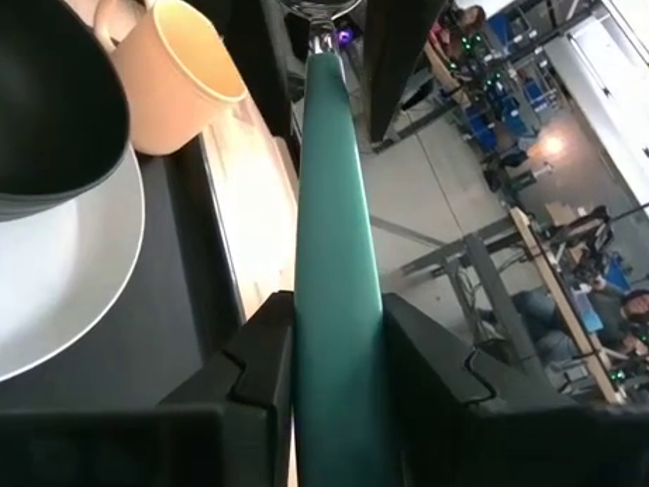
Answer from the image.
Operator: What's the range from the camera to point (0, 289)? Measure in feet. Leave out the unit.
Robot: 0.7
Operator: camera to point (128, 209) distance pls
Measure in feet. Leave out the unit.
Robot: 0.9
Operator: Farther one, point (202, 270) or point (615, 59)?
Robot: point (615, 59)
